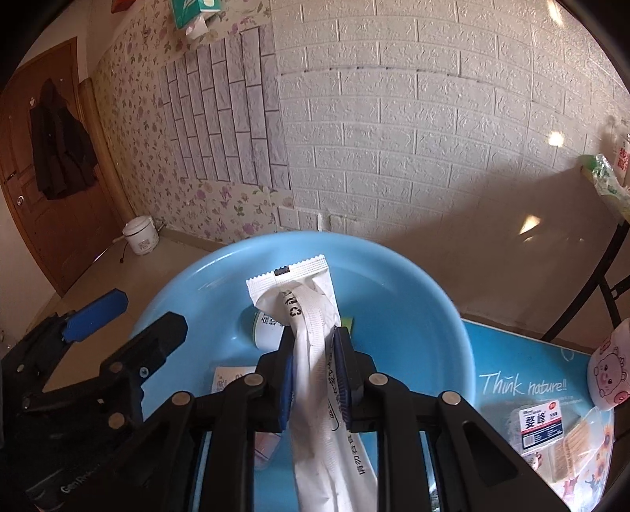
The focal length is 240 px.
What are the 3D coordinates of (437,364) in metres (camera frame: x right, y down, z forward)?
(0.083, 0.064, 0.141)

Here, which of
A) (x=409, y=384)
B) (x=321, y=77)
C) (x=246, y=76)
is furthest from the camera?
(x=246, y=76)

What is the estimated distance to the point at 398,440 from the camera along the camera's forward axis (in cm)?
4.8

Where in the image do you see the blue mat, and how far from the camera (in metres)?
(512,362), 0.197 metres

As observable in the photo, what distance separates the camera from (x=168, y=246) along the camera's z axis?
54.93 inches

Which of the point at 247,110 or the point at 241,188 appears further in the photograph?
the point at 241,188

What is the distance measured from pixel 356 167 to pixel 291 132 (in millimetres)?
229

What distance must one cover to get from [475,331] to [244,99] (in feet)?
2.794

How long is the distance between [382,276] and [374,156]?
0.512 m

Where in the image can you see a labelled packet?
(541, 425)

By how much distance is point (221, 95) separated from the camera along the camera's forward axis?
2.060 ft

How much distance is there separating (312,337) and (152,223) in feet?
5.645

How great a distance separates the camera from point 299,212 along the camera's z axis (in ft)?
2.799

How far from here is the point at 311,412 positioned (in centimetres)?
9.5

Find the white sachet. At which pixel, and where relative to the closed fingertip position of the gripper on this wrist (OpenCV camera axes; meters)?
[310, 310], offset (-0.004, -0.016, -0.011)

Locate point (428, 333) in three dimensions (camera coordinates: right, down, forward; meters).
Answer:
(0.084, 0.047, 0.161)

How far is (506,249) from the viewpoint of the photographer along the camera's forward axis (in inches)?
22.06

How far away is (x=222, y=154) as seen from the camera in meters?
0.813

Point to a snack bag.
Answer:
(575, 445)

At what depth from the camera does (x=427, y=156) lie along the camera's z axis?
0.527m

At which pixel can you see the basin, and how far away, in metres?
(433, 315), 0.160 metres

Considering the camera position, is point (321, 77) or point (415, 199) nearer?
point (321, 77)
